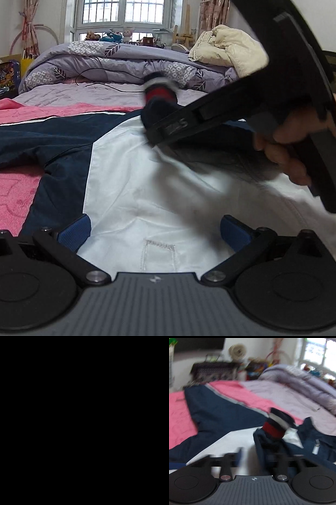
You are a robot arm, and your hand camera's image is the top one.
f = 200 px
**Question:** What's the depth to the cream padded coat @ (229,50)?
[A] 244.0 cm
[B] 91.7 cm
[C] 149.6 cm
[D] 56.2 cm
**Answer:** B

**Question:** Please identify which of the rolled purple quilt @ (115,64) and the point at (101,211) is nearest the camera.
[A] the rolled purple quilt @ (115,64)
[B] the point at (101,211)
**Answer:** B

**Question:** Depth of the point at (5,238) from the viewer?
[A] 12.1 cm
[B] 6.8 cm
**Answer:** B

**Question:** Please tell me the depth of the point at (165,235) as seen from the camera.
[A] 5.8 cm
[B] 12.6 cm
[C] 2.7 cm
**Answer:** B

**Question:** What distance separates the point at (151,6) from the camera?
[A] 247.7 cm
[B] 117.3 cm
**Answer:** A

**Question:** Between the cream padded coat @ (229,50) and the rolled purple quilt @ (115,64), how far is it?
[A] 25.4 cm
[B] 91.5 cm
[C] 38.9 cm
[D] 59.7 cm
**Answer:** D

